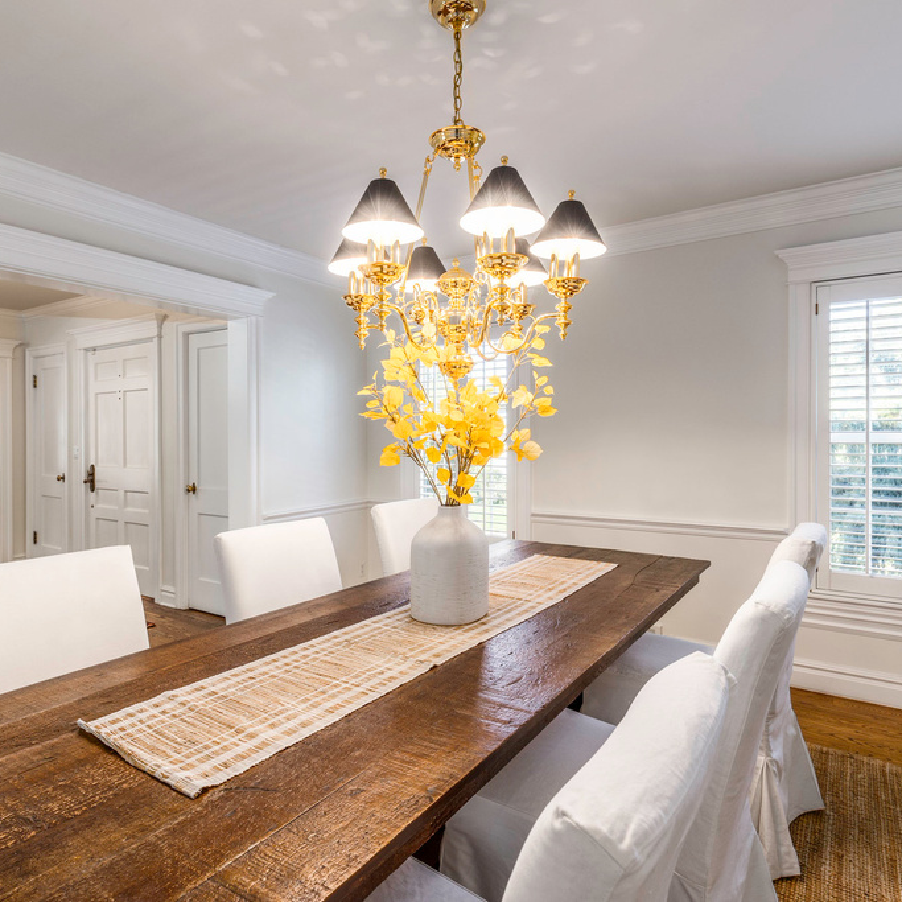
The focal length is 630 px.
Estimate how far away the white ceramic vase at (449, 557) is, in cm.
163.1
